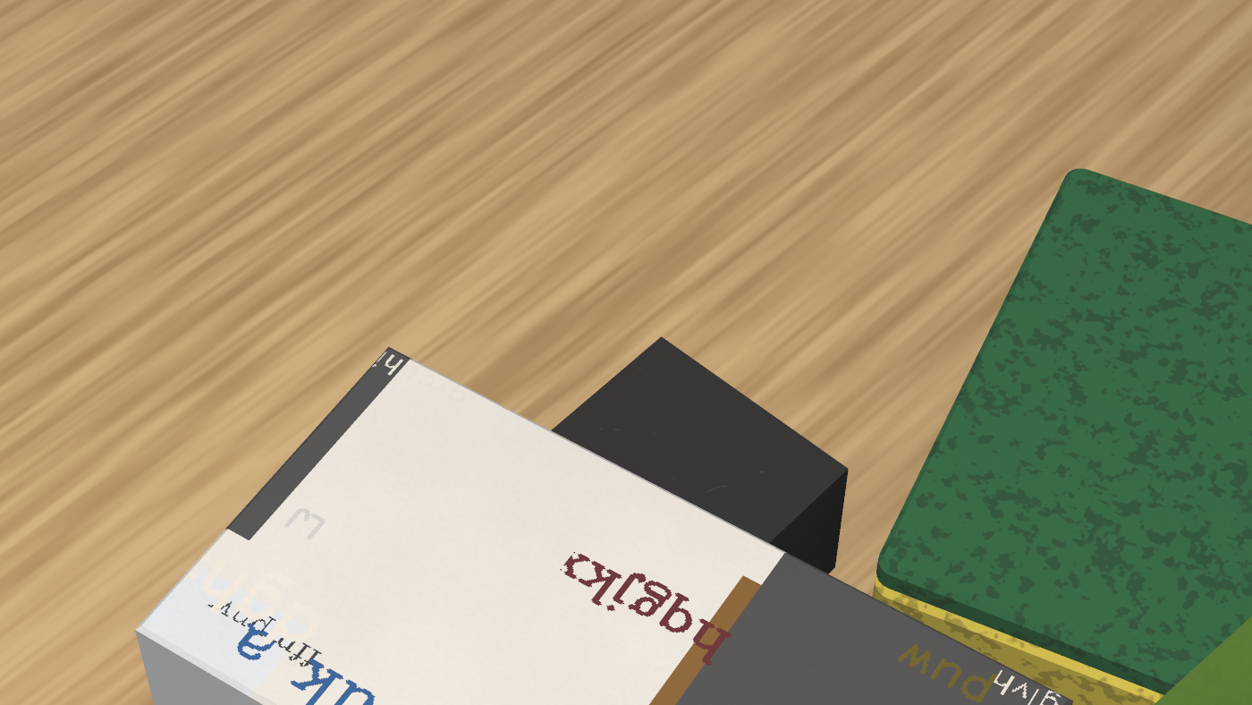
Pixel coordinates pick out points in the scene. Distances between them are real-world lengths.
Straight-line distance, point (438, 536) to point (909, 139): 20 centimetres.
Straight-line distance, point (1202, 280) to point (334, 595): 19 centimetres.
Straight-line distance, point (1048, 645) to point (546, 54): 20 centimetres.
